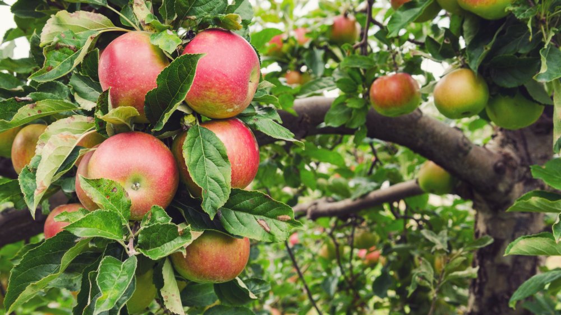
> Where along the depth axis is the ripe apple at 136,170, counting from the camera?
58.7 cm
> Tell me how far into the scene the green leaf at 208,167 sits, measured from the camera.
59.4 cm
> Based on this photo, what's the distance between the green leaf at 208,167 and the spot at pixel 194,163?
1.4 cm
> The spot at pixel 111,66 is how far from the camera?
61.1 cm
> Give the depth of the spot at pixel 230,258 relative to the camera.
63.6 cm
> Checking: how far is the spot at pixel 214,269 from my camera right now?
62.7 cm
